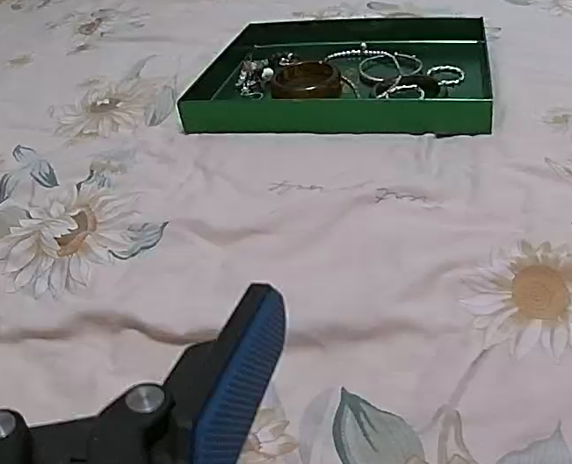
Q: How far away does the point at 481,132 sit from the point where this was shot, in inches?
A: Approximately 17.2 in
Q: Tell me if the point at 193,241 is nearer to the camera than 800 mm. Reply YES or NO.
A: YES
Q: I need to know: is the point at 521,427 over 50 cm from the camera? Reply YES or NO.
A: NO
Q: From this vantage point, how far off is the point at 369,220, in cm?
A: Approximately 38.1 cm
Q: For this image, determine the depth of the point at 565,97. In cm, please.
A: Approximately 45.3 cm
